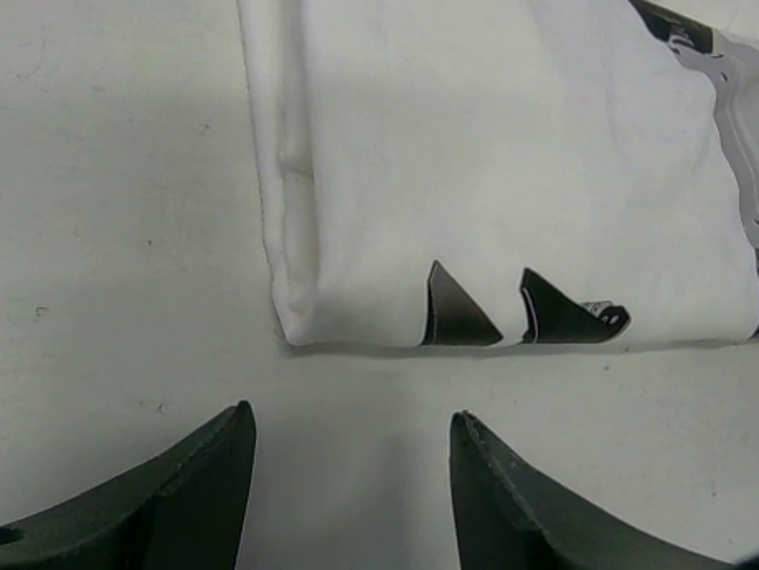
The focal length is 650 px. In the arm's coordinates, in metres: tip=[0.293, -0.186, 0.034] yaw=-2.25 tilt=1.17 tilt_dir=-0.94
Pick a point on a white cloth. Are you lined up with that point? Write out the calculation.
White cloth: at (471, 113)
Going straight down, the gripper lands at: (310, 431)
Offset right in the picture ≈ 0.026 m
Offset up in the picture ≈ 0.082 m
Picture right, in the arm's axes = (cos(yaw), sin(yaw)) = (cos(-2.25), sin(-2.25)) = (-0.628, -0.778)
Picture up, in the arm's axes = (-sin(yaw), cos(yaw)) = (0.778, -0.628)
Move = offset right × picture right + offset up × picture up = 0.026 × (-0.628, -0.778) + 0.082 × (0.778, -0.628) = (0.047, -0.072) m
Goal = tip + move = (0.293, -0.186) + (0.047, -0.072) = (0.340, -0.258) m
Distance to move = √(0.047² + (-0.072)²) = 0.086 m
Lined up (within 0.02 m)? 0.086 ≥ 0.02, so no
